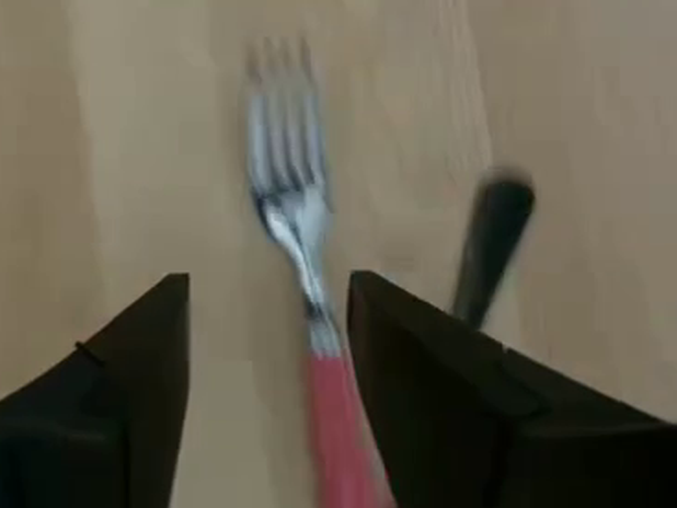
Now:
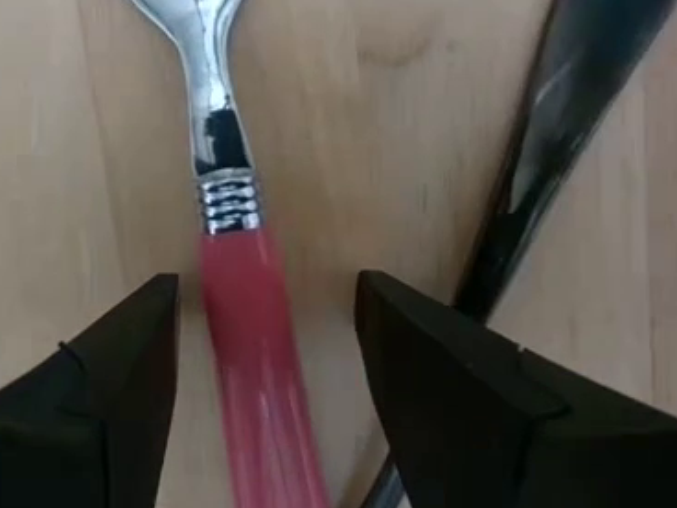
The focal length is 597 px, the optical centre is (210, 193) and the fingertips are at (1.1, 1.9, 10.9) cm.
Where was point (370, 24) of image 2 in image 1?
[386, 254]
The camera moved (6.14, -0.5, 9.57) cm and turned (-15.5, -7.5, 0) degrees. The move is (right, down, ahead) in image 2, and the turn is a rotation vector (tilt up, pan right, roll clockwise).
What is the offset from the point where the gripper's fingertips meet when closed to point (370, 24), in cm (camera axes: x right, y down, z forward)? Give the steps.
Same point in image 1: (386, 254)
Lens distortion: small
With the camera's turn undone = (386, 254) rotated by (15.5, 7.5, 0) degrees = (477, 90)
Parallax in x = 477 - 370 = 107 px
Pixels from centre = 477 - 210 = 267 px
Depth = (focal length × move right - pixels from centre × move ahead) / parallax = (597 × 6.14 - 267 × 9.57) / 107 = (3665.58 - 2555.19) / 107 = 1110.39 / 107 = 10.4 cm
Right of the camera = (x - centre x) × depth / focal length = (370 - 210) × 10.4 / 597 = 2.8 cm
Down from the camera = (y - centre y) × depth / focal length = (24 - 193) × 10.4 / 597 = -2.9 cm
From the fingertips = (right, down, depth) - fingertips = (2.8, -2.9, 10.4) - (1.1, 1.9, 10.9) = (1.7, -4.8, -0.5) cm
Between the fingers? no
